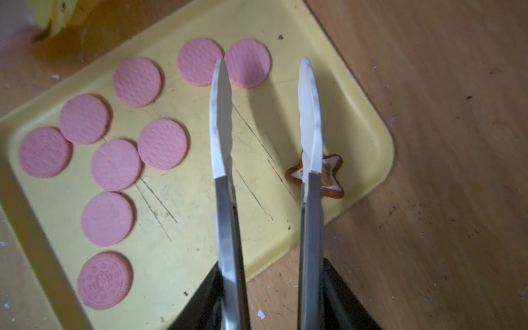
1. How far ahead of the fingertips, in the direction they point, is the brown star-shaped biscuit at (332, 190) (centimetres)?
7.0 cm
2. 2 cm forward along the gripper axis — would that still leave it short of the yellow tray at (171, 252)?
yes
3. Relative to my fingertips, how far to the side is the yellow tray at (171, 252) (centimetres)?
left 8.5 cm
